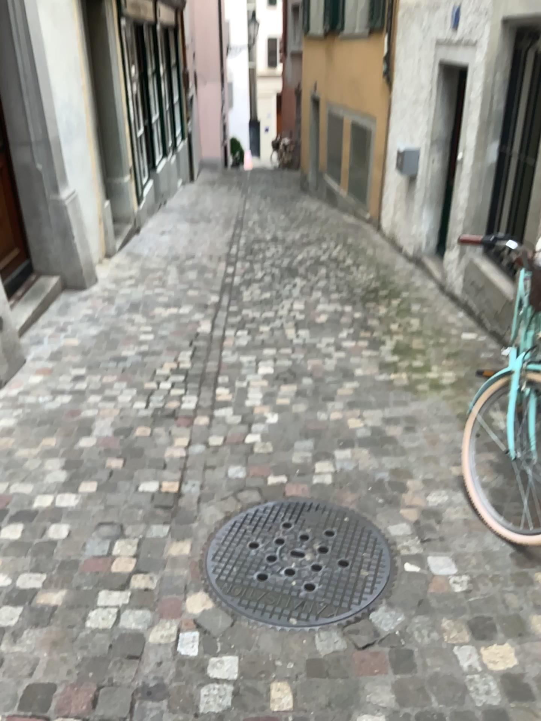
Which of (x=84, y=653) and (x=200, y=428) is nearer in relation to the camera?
(x=84, y=653)

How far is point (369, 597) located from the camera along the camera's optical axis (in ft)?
6.79

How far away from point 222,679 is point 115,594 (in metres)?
0.53

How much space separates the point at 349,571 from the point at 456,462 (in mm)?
892

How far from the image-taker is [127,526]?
244 cm

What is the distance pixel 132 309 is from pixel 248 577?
127 inches

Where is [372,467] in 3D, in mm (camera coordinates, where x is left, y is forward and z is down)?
(-478, 2830, 535)

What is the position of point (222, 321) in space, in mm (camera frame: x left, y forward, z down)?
(367, 4777, -248)

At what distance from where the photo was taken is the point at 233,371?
3887 millimetres

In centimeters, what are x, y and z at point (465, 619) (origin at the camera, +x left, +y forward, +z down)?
(-63, 195, 86)

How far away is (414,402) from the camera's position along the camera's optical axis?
11.3 feet

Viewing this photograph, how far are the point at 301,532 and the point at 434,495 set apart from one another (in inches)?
24.0

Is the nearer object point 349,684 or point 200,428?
point 349,684

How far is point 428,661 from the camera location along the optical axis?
180cm

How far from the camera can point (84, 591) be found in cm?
210

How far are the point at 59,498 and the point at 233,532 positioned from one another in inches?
30.9

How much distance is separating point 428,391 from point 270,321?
5.29ft

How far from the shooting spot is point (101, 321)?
4777 millimetres

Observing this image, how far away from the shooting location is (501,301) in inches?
171

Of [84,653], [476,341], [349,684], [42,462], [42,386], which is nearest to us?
[349,684]

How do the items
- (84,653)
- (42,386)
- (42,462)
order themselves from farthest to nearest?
(42,386), (42,462), (84,653)

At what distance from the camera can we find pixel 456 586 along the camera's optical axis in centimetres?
209

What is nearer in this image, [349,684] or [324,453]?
[349,684]
